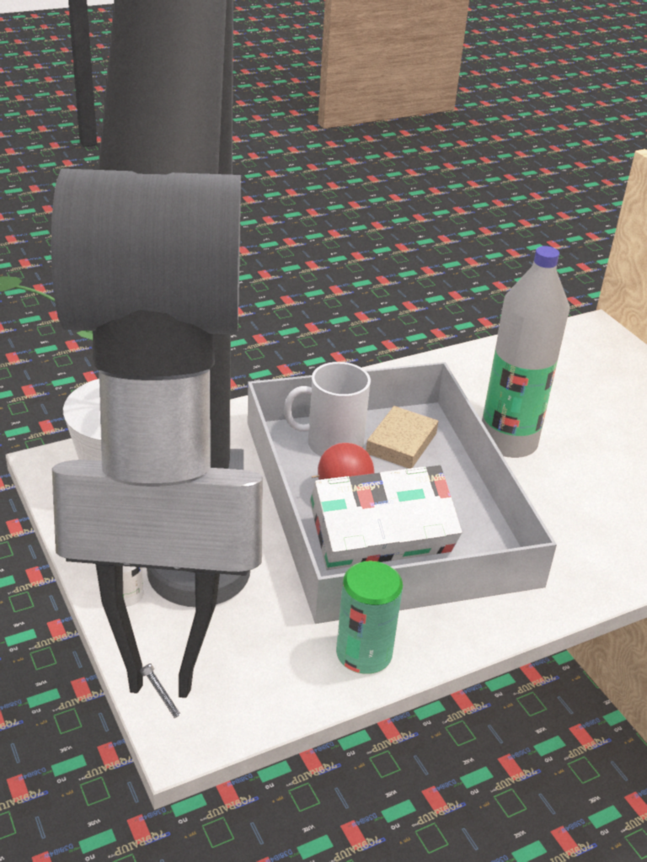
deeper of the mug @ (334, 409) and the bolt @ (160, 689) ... The mug
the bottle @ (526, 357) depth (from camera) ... 1.47 meters
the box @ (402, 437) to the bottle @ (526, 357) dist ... 0.21 meters
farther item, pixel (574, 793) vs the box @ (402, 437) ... Pixel (574, 793)
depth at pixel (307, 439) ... 1.58 meters
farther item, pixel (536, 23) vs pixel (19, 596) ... Pixel (536, 23)
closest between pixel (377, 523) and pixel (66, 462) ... Pixel (66, 462)
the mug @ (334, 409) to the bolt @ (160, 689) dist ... 0.79 meters
